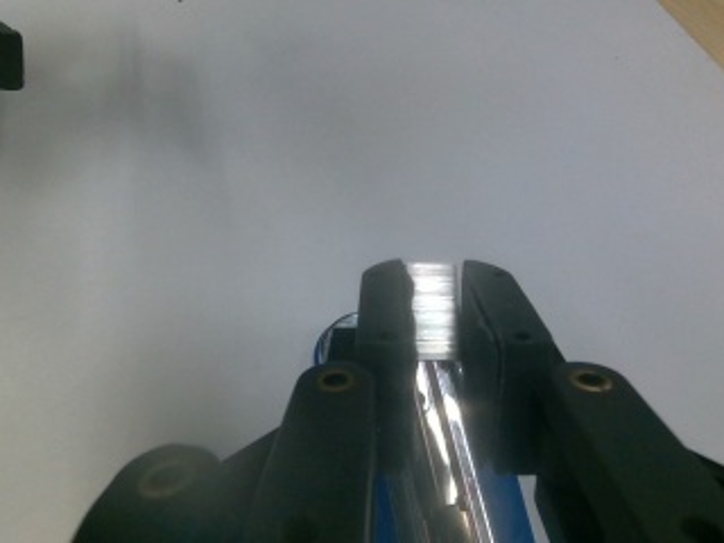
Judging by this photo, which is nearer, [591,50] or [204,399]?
[204,399]

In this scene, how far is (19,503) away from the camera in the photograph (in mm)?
156

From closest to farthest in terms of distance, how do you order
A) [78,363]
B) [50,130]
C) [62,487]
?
1. [62,487]
2. [78,363]
3. [50,130]

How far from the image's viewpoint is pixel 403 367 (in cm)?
7.6

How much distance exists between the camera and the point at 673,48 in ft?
0.951

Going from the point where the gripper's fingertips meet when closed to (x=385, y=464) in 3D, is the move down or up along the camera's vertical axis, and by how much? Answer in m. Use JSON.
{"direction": "down", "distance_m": 0.023}

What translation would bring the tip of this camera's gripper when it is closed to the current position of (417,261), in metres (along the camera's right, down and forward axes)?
(0.008, -0.011, 0.093)

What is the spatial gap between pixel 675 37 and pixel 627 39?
0.102ft

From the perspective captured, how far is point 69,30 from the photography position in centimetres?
30.7

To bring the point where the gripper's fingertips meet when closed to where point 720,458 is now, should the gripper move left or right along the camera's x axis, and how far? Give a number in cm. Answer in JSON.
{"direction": "right", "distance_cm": 10.4}

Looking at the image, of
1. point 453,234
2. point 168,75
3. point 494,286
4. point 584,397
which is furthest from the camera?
point 168,75

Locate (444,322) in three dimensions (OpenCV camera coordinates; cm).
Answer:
(1.6, 1.0, 9.4)

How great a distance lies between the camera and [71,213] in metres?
0.224

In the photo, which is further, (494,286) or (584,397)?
(494,286)

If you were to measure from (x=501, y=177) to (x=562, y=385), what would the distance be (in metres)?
0.181

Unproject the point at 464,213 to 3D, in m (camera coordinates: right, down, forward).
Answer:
(0.047, -0.026, 0.219)

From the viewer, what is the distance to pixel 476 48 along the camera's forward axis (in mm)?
293

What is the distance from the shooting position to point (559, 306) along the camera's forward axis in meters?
0.191

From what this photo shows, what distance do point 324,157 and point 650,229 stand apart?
15.4 cm

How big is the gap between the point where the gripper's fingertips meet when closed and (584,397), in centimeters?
5.2

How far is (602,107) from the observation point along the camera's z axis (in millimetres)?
260

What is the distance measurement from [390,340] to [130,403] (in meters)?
0.133

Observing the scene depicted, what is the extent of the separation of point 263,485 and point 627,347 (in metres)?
0.169

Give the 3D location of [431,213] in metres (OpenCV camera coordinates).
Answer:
(0.031, -0.026, 0.220)

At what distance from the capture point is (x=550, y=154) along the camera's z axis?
240 millimetres

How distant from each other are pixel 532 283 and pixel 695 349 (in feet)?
0.211

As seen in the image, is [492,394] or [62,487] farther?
[62,487]
